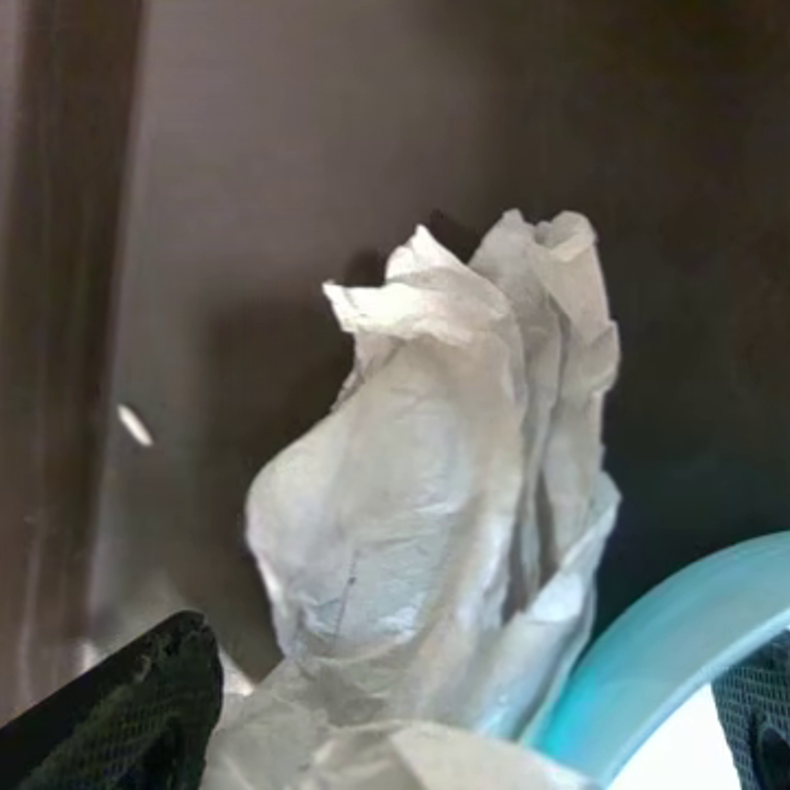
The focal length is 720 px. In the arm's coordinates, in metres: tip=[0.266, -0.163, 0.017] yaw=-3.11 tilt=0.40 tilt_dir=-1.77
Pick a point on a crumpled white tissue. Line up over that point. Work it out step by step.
Crumpled white tissue: at (435, 505)
Spot straight below the gripper: (452, 648)
Error right in the picture ≈ -0.002 m
Error up in the picture ≈ 0.018 m
Picture right, in the arm's axes = (cos(yaw), sin(yaw)) = (cos(-3.11), sin(-3.11)) = (-1.000, -0.032)
Picture up, in the arm's axes = (-sin(yaw), cos(yaw)) = (0.032, -1.000)
Move = error right × picture right + error up × picture up = -0.002 × (-1.000, -0.032) + 0.018 × (0.032, -1.000) = (0.003, -0.018) m
Target = tip + move = (0.266, -0.163) + (0.003, -0.018) = (0.269, -0.181) m
Length of the move = √(0.003² + (-0.018)²) = 0.018 m
Lined up before moving (within 0.02 m)? 0.018 < 0.02, so yes
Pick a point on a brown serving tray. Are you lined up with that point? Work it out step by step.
Brown serving tray: at (303, 176)
Spot straight below the gripper: (452, 648)
Error right in the picture ≈ -0.022 m
Error up in the picture ≈ 0.067 m
Picture right, in the arm's axes = (cos(yaw), sin(yaw)) = (cos(-3.11), sin(-3.11)) = (-1.000, -0.032)
Picture up, in the arm's axes = (-sin(yaw), cos(yaw)) = (0.032, -1.000)
Move = error right × picture right + error up × picture up = -0.022 × (-1.000, -0.032) + 0.067 × (0.032, -1.000) = (0.024, -0.066) m
Target = tip + move = (0.266, -0.163) + (0.024, -0.066) = (0.290, -0.229) m
Length of the move = √(0.024² + (-0.066)²) = 0.070 m
Lined up (within 0.02 m)? 0.070 ≥ 0.02, so no
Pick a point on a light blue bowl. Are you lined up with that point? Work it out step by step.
Light blue bowl: at (740, 593)
Spot straight below the gripper: (452, 648)
Error right in the picture ≈ 0.038 m
Error up in the picture ≈ 0.007 m
Picture right, in the arm's axes = (cos(yaw), sin(yaw)) = (cos(-3.11), sin(-3.11)) = (-1.000, -0.032)
Picture up, in the arm's axes = (-sin(yaw), cos(yaw)) = (0.032, -1.000)
Move = error right × picture right + error up × picture up = 0.038 × (-1.000, -0.032) + 0.007 × (0.032, -1.000) = (-0.038, -0.008) m
Target = tip + move = (0.266, -0.163) + (-0.038, -0.008) = (0.228, -0.171) m
Length of the move = √((-0.038)² + (-0.008)²) = 0.039 m
Lined up (within 0.02 m)? 0.039 ≥ 0.02, so no
